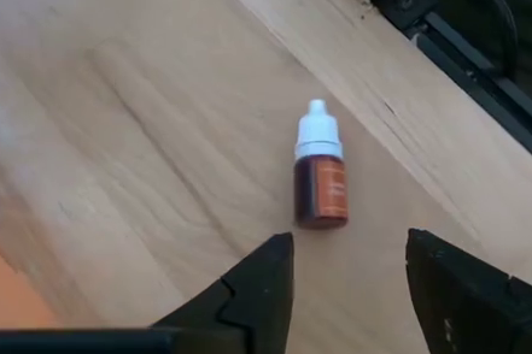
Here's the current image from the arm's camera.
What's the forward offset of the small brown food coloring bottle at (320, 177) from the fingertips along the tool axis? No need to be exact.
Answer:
3 centimeters
